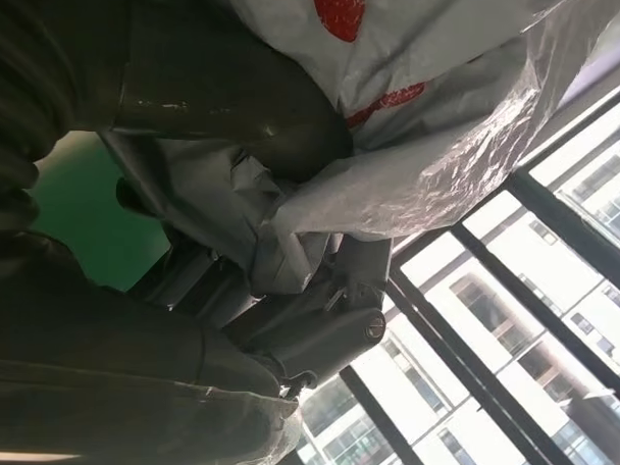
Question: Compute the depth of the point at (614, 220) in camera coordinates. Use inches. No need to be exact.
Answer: 103 in, roughly.

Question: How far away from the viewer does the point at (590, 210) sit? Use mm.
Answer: I'd say 2677 mm.

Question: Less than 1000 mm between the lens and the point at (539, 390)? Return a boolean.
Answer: False

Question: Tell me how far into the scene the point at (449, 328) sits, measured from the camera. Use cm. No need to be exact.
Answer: It's about 260 cm away.

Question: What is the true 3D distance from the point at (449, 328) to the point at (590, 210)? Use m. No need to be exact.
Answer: Approximately 1.21 m.

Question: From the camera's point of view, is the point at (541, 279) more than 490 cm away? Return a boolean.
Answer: False

